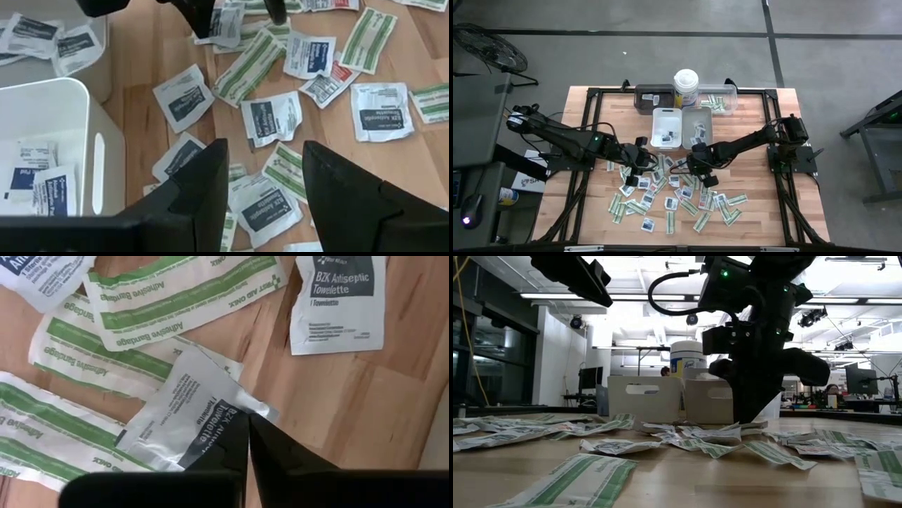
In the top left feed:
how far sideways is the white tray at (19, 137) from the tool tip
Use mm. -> Left 222 mm.
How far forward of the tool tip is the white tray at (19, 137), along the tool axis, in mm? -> Roughly 168 mm.
